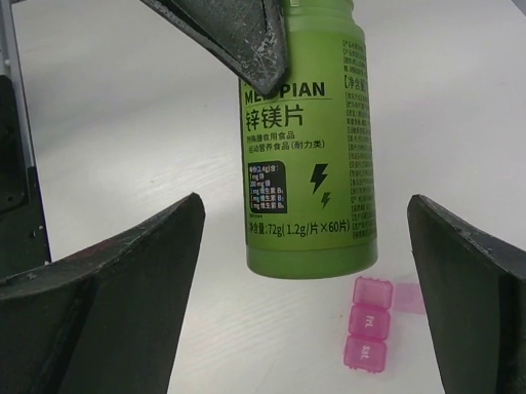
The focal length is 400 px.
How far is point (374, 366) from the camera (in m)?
0.379
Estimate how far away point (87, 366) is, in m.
0.073
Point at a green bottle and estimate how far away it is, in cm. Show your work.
Location: (307, 136)
Opposite edges: (241, 131), (369, 125)
Size in the image = √((369 - 241)² + (131 - 125)²) = 128 px
Real size ≈ 4.6 cm
Depth = focal length × real size / size in the image = 400 × 4.6 / 128 = 14.4 cm
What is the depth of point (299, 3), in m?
0.138
